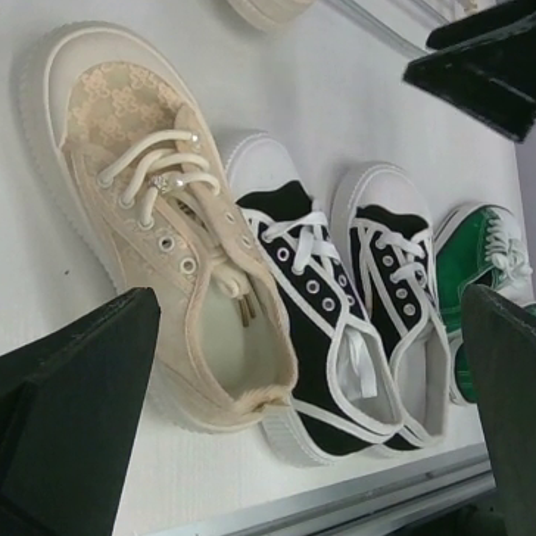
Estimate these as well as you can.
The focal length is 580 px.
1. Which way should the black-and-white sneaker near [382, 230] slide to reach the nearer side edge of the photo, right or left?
Right.
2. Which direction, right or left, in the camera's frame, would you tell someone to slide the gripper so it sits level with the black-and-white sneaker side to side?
Right.
